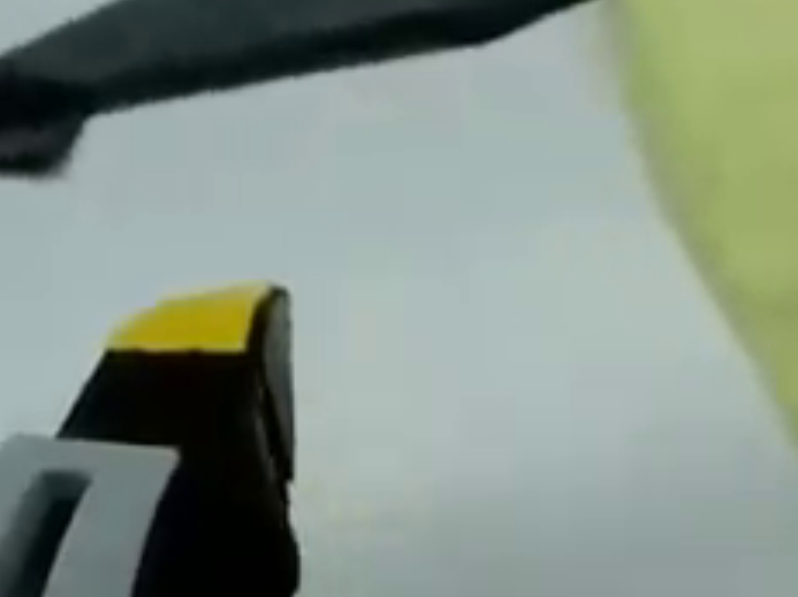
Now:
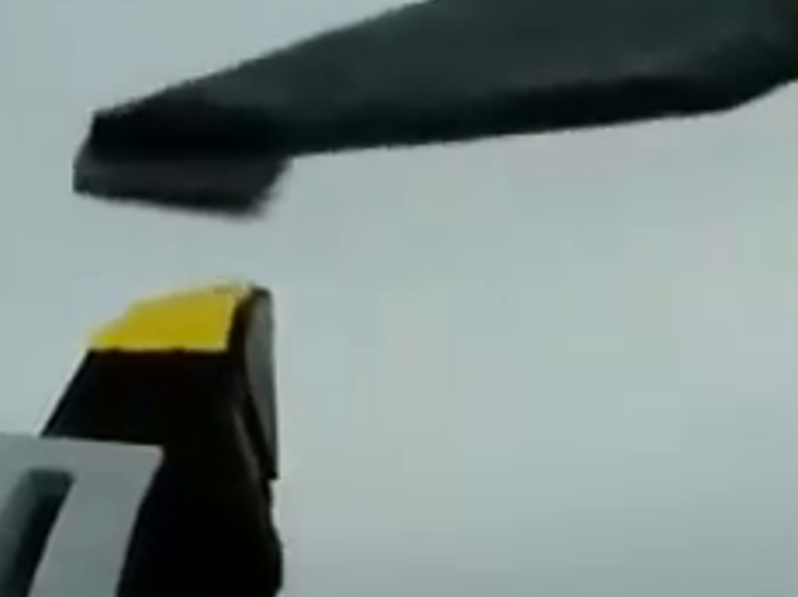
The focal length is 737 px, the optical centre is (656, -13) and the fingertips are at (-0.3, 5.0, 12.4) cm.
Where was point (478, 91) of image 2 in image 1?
[256, 39]
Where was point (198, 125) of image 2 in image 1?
[12, 95]
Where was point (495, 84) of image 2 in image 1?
[272, 31]
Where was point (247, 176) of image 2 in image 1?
[52, 138]
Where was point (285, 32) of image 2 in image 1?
[94, 0]
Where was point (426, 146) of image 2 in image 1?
[210, 95]
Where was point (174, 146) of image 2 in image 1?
out of view
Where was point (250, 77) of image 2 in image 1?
[51, 45]
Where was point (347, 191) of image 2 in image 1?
[137, 145]
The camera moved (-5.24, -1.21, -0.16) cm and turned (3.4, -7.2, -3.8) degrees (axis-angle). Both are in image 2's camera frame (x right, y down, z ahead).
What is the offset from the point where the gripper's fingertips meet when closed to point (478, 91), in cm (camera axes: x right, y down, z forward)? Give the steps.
In image 1: (256, 39)
Lens distortion: too large to triangulate
Depth by eye ~ 25.3 cm
Right of the camera ~ -6.3 cm
Down from the camera ~ 3.7 cm
Offset = (right, down, depth) - fingertips = (-6.3, 3.7, 25.3) - (-0.3, 5.0, 12.4) = (-6.0, -1.3, 12.9) cm
Between the fingers? no
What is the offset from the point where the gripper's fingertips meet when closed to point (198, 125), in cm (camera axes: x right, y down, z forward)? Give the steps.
In image 1: (12, 95)
Lens distortion: too large to triangulate
Depth by eye ~ 21.7 cm
Right of the camera ~ -16.0 cm
Down from the camera ~ 4.8 cm
Offset = (right, down, depth) - fingertips = (-16.0, 4.8, 21.7) - (-0.3, 5.0, 12.4) = (-15.7, -0.2, 9.3) cm
Between the fingers? no
